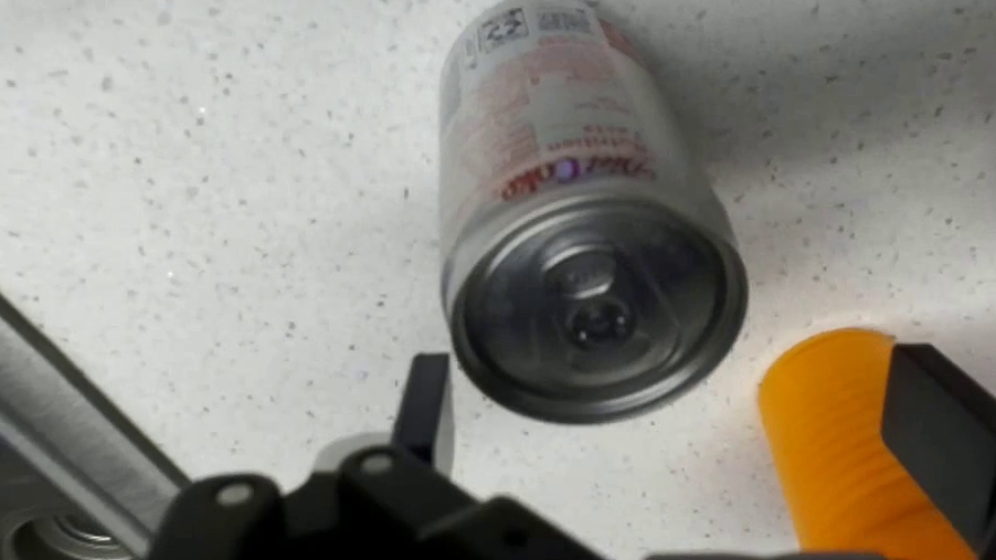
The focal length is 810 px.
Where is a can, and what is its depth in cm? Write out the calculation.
Location: (567, 123)
Edge pixels: (440, 245), (700, 169)
Span in the image = √((700 - 440)² + (245 - 169)²) = 271 px
Real span ≈ 5.0 cm
Distance = focal length · real span / span in the image = 810 · 5.0 / 271 = 14.9 cm
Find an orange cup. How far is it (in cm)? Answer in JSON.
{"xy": [830, 443], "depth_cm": 25.7}
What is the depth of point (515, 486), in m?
0.33
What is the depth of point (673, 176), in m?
0.14
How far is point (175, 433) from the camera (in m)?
0.30
